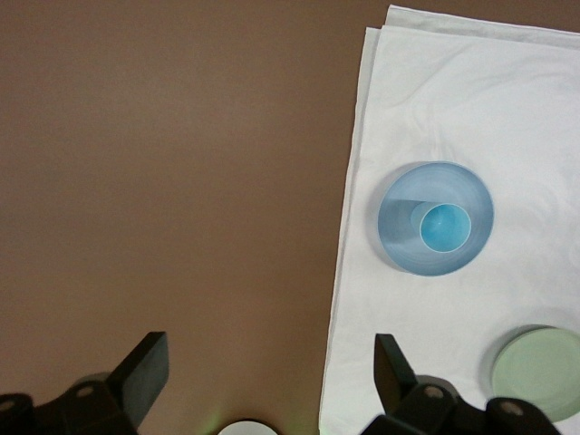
Prompt: between the spot at <515, 407> and the spot at <375, 322> which is further from camera
A. the spot at <375, 322>
B. the spot at <515, 407>
Response: A

